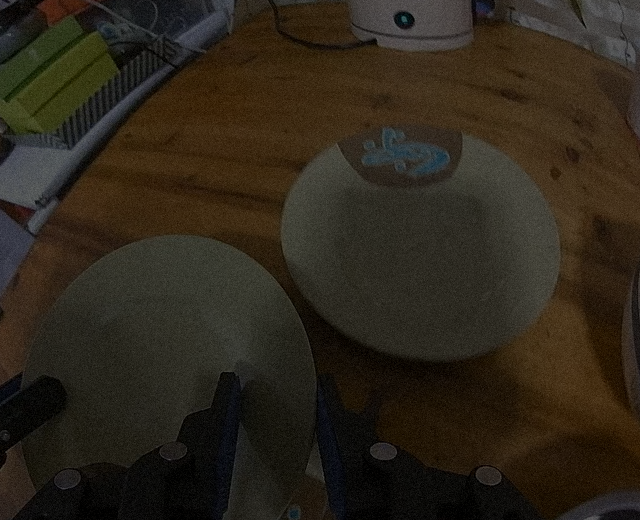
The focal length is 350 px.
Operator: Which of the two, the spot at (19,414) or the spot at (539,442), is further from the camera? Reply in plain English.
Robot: The spot at (539,442), by depth.
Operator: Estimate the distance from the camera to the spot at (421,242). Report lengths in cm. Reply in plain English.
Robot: Close to 18.1 centimetres.
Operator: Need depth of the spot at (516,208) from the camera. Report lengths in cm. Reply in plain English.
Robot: Depth: 17.3 centimetres.
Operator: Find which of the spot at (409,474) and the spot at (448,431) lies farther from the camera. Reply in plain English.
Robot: The more distant is the spot at (448,431).
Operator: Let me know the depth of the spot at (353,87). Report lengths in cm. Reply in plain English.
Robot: Estimated at 28.1 centimetres.
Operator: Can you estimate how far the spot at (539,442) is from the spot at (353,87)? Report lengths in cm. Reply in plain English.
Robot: I'd say 28.9 centimetres.
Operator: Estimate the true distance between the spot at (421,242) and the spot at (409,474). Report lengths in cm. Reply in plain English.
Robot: Somewhere around 13.1 centimetres.
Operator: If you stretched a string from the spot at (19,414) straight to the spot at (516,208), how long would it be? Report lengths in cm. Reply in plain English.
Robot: Just about 26.4 centimetres.
